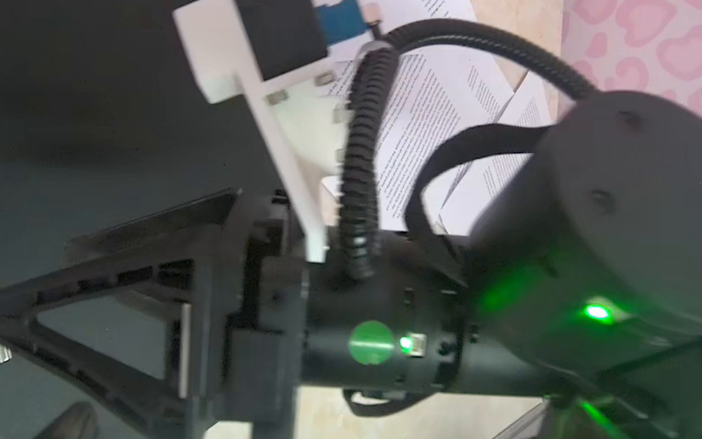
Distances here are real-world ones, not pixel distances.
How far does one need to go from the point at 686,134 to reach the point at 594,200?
0.04m

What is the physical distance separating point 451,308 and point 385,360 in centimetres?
2.8

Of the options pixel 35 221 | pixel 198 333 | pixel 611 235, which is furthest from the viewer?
pixel 35 221

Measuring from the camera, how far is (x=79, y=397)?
27.7 centimetres

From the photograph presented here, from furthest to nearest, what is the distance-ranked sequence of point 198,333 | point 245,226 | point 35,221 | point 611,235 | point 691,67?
point 691,67 → point 35,221 → point 245,226 → point 198,333 → point 611,235

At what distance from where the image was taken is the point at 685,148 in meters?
0.12

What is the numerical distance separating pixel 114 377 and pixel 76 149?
0.15m

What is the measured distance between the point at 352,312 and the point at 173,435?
0.212ft

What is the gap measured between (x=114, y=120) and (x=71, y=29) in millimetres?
52

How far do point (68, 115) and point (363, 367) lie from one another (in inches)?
8.07

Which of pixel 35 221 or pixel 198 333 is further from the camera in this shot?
pixel 35 221

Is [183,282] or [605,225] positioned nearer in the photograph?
[605,225]

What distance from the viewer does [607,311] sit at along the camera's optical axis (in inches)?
4.53

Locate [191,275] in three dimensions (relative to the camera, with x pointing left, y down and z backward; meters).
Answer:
(0.048, 0.015, -0.143)

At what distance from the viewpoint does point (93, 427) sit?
0.10 m

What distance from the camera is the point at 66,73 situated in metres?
0.25

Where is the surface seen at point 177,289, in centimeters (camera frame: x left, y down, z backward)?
(5.3, 1.9, -14.3)

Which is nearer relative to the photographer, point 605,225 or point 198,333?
point 605,225

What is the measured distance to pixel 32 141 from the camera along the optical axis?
0.24 metres

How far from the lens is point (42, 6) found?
233 millimetres

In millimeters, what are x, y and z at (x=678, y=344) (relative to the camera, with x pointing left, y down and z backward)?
(-79, 28, -124)

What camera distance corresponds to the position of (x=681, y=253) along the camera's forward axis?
110 mm

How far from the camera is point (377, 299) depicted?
6.56 inches
